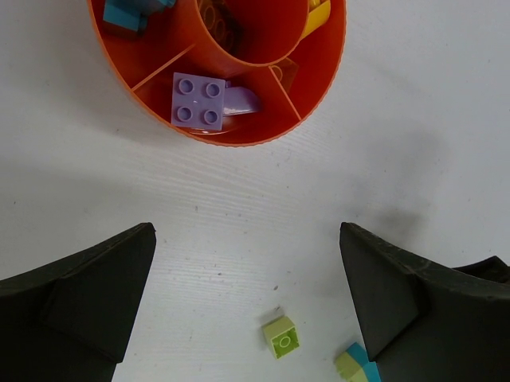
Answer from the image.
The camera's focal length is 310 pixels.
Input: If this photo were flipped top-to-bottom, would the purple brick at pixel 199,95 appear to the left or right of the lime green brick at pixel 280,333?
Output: Left
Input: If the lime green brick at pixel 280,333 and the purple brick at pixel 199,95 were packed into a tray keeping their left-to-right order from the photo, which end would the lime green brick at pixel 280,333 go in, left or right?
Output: Right
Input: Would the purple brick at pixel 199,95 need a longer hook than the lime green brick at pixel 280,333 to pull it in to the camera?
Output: No
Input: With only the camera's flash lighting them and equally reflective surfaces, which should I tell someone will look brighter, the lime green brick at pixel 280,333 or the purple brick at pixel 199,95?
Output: The purple brick
